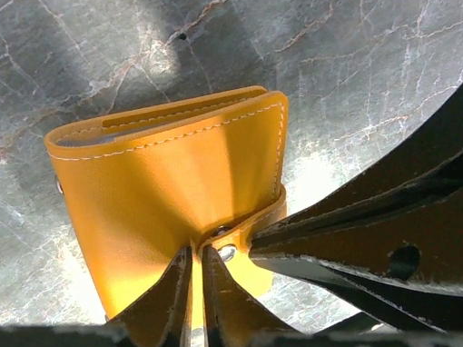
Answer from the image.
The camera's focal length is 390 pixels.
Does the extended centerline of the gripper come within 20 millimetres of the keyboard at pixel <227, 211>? I can't find the keyboard in this picture.
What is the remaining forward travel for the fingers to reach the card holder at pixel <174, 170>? About 6 millimetres.
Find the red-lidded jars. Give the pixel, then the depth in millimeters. The camera can't see the red-lidded jars from here.
